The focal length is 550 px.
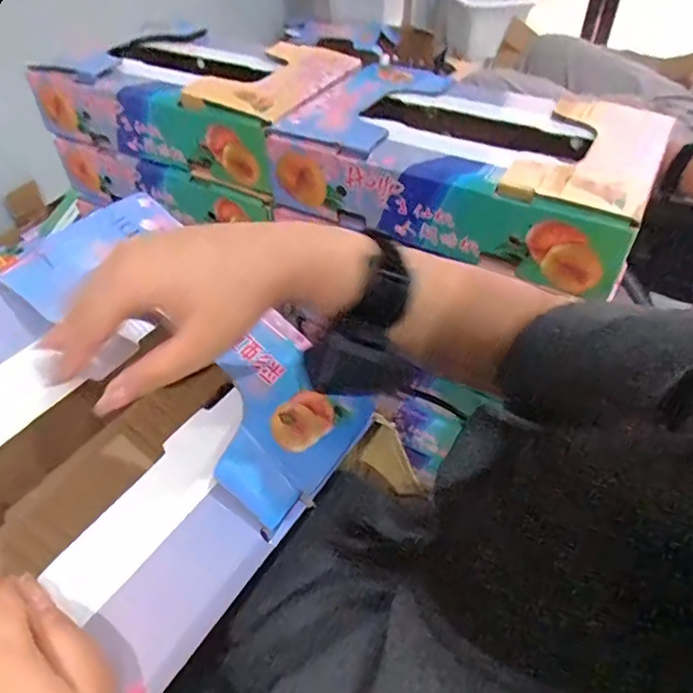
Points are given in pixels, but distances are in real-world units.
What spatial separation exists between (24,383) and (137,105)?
49.3cm

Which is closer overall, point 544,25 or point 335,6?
point 335,6

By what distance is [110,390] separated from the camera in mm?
302

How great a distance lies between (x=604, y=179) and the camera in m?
0.93

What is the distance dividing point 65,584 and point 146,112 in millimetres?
592

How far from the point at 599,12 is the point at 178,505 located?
1.61 metres

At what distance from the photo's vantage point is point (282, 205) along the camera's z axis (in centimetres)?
68.7

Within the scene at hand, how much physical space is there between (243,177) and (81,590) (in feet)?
1.73

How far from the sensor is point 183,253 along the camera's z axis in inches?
11.03

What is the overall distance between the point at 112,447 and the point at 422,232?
1.244 ft

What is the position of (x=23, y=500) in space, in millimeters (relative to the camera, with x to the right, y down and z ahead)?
(-222, 106, 380)

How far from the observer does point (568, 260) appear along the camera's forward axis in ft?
1.80

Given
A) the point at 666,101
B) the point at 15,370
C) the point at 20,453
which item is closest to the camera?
the point at 15,370

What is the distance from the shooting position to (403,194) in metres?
0.58

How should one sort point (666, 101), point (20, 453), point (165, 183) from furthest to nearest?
point (666, 101) > point (165, 183) > point (20, 453)

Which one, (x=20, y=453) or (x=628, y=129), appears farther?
(x=628, y=129)

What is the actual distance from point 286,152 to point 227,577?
458 millimetres

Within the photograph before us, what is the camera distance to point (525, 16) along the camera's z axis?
191.6cm

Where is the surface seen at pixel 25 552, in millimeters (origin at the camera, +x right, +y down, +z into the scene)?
(-217, 139, 373)

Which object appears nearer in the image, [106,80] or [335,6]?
[106,80]

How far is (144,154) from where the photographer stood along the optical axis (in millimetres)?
747

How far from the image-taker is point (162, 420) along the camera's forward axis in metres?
0.45

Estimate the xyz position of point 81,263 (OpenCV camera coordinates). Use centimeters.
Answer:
(-17.9, -5.6, 37.3)
